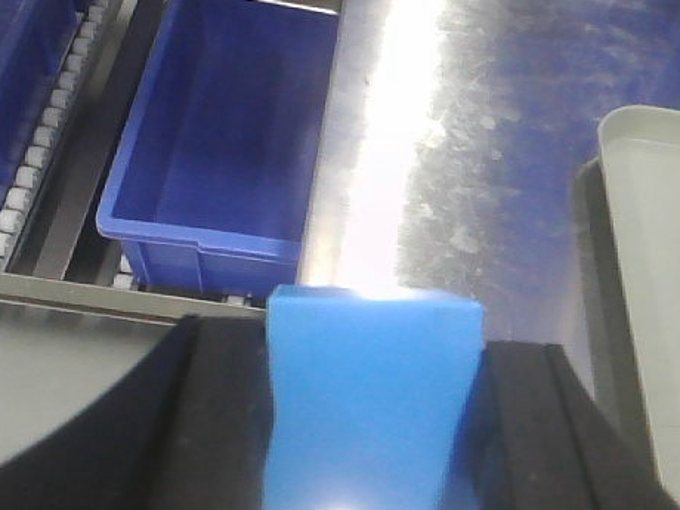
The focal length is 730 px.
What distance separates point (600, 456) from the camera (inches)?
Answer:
3.4 in
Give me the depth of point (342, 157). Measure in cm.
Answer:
36.6 cm
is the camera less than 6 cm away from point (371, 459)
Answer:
No
